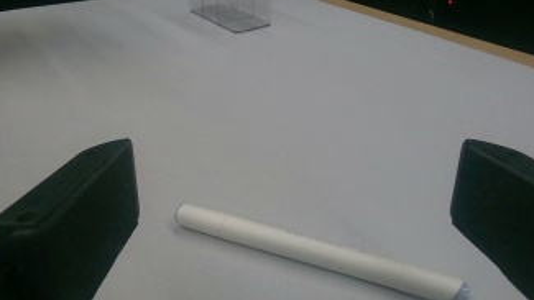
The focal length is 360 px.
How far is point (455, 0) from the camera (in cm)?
189.0
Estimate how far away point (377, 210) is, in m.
0.210
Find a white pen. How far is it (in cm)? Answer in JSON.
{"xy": [419, 282], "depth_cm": 16.1}
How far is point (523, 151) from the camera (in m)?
0.261
